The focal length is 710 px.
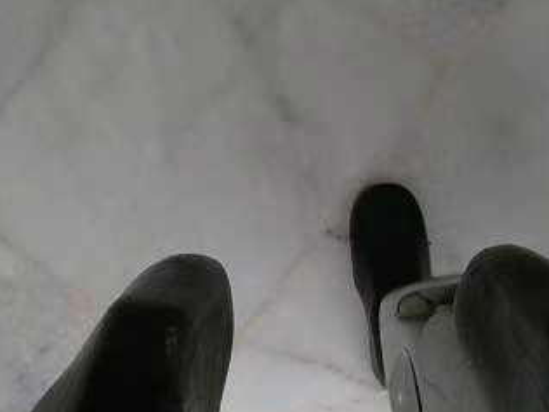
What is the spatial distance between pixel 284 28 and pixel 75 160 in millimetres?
235

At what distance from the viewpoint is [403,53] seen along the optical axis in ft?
2.192

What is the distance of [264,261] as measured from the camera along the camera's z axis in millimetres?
679

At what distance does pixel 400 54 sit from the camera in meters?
0.668

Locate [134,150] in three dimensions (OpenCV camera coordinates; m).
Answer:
(-0.133, -0.053, 0.686)

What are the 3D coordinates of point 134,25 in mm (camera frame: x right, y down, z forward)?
(-133, -172, 685)

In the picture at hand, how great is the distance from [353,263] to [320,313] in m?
0.060

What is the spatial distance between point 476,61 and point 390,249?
0.197 m

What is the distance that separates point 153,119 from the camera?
2.245 feet

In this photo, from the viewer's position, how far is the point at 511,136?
26.10 inches

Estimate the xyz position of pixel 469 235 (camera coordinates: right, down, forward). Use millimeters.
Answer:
(184, 28, 665)

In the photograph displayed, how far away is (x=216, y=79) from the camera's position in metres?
0.680

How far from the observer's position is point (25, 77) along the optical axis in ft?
2.274

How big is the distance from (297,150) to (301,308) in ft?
0.493

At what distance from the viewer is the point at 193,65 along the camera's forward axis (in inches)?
26.83

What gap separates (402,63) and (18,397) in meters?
0.492

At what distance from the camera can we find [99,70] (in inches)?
27.09

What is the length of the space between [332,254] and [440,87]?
186mm
